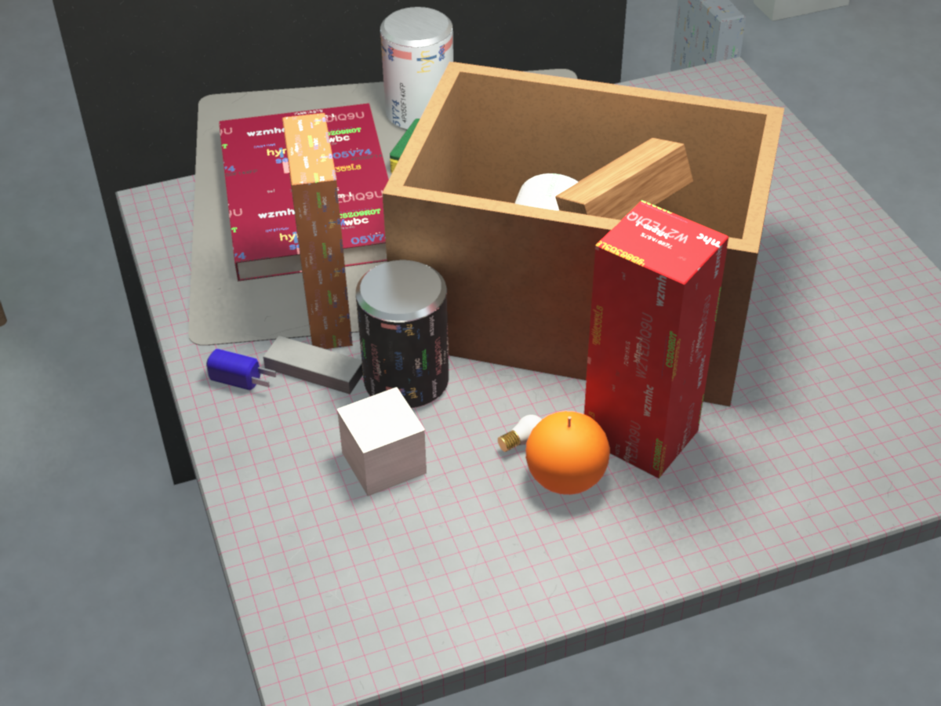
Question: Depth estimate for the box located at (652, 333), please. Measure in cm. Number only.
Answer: 100.3

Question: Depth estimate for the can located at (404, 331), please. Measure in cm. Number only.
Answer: 109.0

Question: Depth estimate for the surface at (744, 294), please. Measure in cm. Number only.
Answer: 106.8

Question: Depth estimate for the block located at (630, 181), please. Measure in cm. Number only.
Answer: 113.6

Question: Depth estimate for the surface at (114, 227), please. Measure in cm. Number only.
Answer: 179.2

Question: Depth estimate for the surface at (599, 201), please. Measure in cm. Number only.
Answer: 112.4

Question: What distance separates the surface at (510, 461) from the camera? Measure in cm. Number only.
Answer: 111.5

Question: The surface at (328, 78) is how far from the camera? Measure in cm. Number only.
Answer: 175.3

